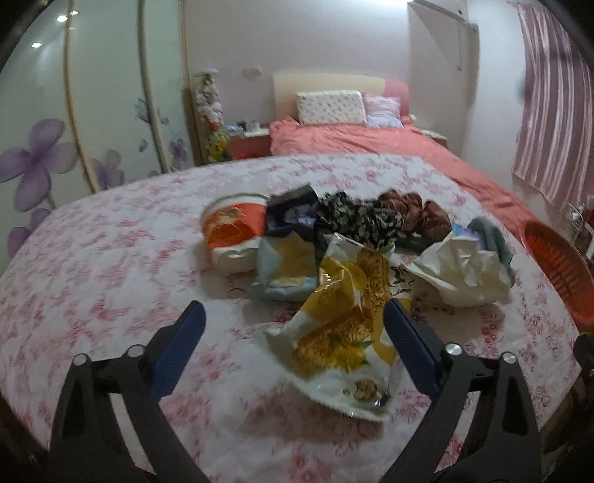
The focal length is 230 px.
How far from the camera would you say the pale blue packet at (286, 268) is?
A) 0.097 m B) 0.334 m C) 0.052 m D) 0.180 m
D
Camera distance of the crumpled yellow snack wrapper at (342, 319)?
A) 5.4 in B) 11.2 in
A
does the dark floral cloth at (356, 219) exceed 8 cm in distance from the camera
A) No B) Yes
B
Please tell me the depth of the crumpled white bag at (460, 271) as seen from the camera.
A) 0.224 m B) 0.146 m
B
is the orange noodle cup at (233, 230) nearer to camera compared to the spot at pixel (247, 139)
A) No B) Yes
B
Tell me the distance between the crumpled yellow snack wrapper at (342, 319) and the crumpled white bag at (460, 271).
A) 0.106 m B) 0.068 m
A
